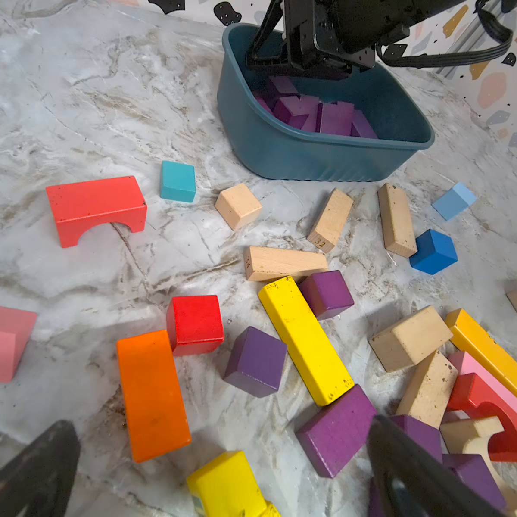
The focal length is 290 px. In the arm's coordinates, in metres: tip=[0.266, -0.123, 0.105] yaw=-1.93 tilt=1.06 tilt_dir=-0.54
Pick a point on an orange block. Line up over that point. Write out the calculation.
Orange block: pixel (154, 406)
Where the gripper would land: (185, 442)
Error right in the picture ≈ -0.017 m
Error up in the picture ≈ 0.015 m
Picture right, in the arm's axes = (cos(yaw), sin(yaw)) = (cos(-1.93), sin(-1.93)) = (-0.352, -0.936)
Picture up, in the arm's axes = (-sin(yaw), cos(yaw)) = (0.936, -0.352)
Move = error right · picture right + error up · picture up = -0.017 · (-0.352, -0.936) + 0.015 · (0.936, -0.352) = (0.020, 0.011) m
New position = tip + move = (0.266, -0.123) + (0.020, 0.011) = (0.286, -0.112) m
Length of the move = √(0.020² + 0.011²) = 0.023 m
Lined up before moving (within 0.02 m)? 0.023 ≥ 0.02, so no
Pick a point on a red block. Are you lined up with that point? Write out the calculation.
Red block: pixel (88, 203)
Where the gripper would land: (185, 442)
Error right in the picture ≈ -0.073 m
Error up in the picture ≈ 0.124 m
Picture right, in the arm's axes = (cos(yaw), sin(yaw)) = (cos(-1.93), sin(-1.93)) = (-0.352, -0.936)
Picture up, in the arm's axes = (-sin(yaw), cos(yaw)) = (0.936, -0.352)
Move = error right · picture right + error up · picture up = -0.073 · (-0.352, -0.936) + 0.124 · (0.936, -0.352) = (0.142, 0.025) m
New position = tip + move = (0.266, -0.123) + (0.142, 0.025) = (0.408, -0.098) m
Length of the move = √(0.142² + 0.025²) = 0.144 m
Lined up (within 0.02 m)? 0.144 ≥ 0.02, so no
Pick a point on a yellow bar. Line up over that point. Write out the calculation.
Yellow bar: pixel (318, 363)
Where the gripper would land: (185, 442)
Error right in the picture ≈ 0.095 m
Error up in the picture ≈ 0.048 m
Picture right, in the arm's axes = (cos(yaw), sin(yaw)) = (cos(-1.93), sin(-1.93)) = (-0.352, -0.936)
Picture up, in the arm's axes = (-sin(yaw), cos(yaw)) = (0.936, -0.352)
Move = error right · picture right + error up · picture up = 0.095 · (-0.352, -0.936) + 0.048 · (0.936, -0.352) = (0.011, -0.106) m
New position = tip + move = (0.266, -0.123) + (0.011, -0.106) = (0.277, -0.229) m
Length of the move = √(0.011² + (-0.106)²) = 0.107 m
Lined up before moving (within 0.02 m)? 0.107 ≥ 0.02, so no
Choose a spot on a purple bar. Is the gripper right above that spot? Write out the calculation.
Purple bar: pixel (332, 437)
Where the gripper would land: (185, 442)
Error right in the picture ≈ 0.099 m
Error up in the picture ≈ 0.005 m
Picture right, in the arm's axes = (cos(yaw), sin(yaw)) = (cos(-1.93), sin(-1.93)) = (-0.352, -0.936)
Picture up, in the arm's axes = (-sin(yaw), cos(yaw)) = (0.936, -0.352)
Move = error right · picture right + error up · picture up = 0.099 · (-0.352, -0.936) + 0.005 · (0.936, -0.352) = (-0.030, -0.094) m
New position = tip + move = (0.266, -0.123) + (-0.030, -0.094) = (0.236, -0.217) m
Length of the move = √((-0.030)² + (-0.094)²) = 0.099 m
Lined up (within 0.02 m)? 0.099 ≥ 0.02, so no
